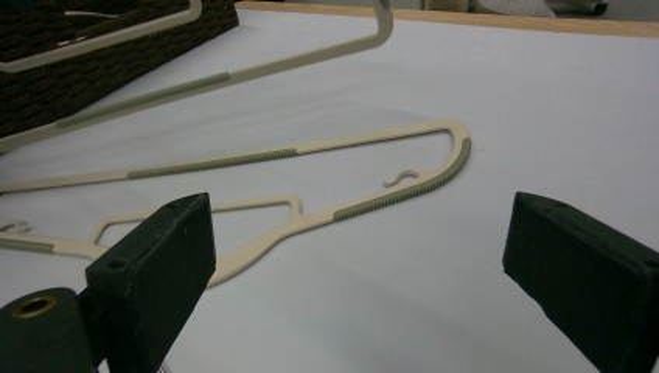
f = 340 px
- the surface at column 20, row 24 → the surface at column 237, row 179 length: 28.5 cm
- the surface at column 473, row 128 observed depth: 26.5 cm
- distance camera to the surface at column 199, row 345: 17.4 cm
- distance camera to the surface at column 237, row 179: 26.4 cm
